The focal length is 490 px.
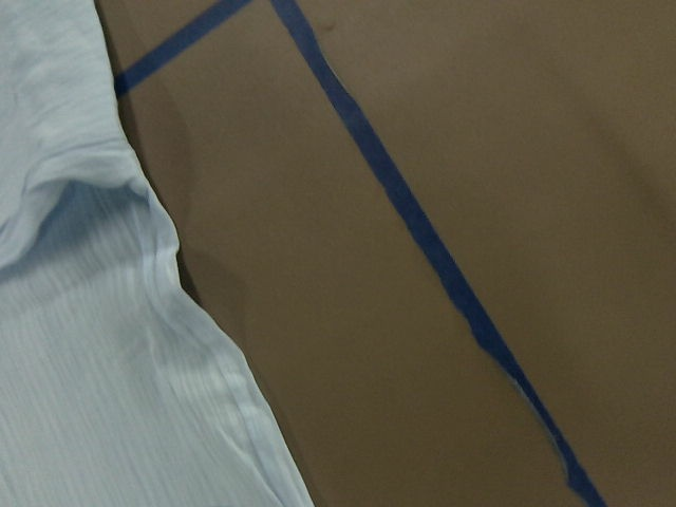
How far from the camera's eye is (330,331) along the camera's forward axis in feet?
0.710

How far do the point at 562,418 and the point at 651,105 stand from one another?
13.1 centimetres

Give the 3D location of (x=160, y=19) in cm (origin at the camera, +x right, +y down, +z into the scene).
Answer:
(-8.6, -11.2, 23.5)

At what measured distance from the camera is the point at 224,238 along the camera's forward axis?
22.6 centimetres

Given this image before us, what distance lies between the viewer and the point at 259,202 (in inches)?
8.81

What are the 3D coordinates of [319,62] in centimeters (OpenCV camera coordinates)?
(-0.9, -8.5, 22.0)

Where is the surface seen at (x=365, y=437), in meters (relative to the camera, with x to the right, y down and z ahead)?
(0.012, 0.081, 0.213)

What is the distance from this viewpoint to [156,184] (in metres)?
0.233

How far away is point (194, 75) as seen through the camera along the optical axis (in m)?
0.231

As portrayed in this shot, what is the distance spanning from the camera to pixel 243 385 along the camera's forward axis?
0.718ft

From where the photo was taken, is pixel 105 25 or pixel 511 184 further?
pixel 105 25

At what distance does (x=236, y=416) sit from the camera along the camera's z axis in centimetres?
21.9

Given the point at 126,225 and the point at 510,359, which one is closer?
the point at 510,359

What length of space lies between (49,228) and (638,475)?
0.278 meters

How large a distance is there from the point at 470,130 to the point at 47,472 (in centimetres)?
25.4

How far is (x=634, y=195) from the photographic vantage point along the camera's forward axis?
19.4cm

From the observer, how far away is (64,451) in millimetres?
234

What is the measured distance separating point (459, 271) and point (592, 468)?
0.094 meters

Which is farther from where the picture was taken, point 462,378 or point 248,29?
point 248,29

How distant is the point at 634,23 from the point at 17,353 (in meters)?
0.317

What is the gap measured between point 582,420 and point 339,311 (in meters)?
0.108
